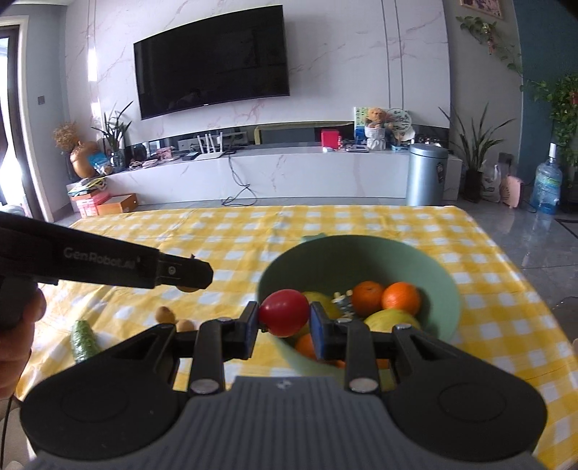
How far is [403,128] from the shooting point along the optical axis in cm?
166.6

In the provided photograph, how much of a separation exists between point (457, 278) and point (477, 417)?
38.9cm

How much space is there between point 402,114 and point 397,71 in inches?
12.79

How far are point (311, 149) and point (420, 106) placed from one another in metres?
0.901

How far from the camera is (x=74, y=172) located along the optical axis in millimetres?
2035

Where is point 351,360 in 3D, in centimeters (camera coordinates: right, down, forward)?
(1.8, 3.2, 6.9)

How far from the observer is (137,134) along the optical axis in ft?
6.547

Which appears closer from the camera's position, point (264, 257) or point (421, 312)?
point (421, 312)

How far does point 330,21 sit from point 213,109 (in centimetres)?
109.8

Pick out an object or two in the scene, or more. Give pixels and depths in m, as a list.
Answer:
- green cucumber (83,340): 0.248 m
- red tomato (284,312): 0.131 m
- bowl (444,274): 0.249 m

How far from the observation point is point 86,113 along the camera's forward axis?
6.226 feet

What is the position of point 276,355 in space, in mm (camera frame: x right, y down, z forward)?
(-9, 121, 276)

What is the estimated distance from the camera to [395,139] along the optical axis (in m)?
1.707

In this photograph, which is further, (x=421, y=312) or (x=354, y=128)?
(x=354, y=128)

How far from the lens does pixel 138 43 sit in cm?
148.9

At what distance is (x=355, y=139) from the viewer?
1.809 m

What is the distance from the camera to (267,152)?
1800mm

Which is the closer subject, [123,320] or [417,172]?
[123,320]
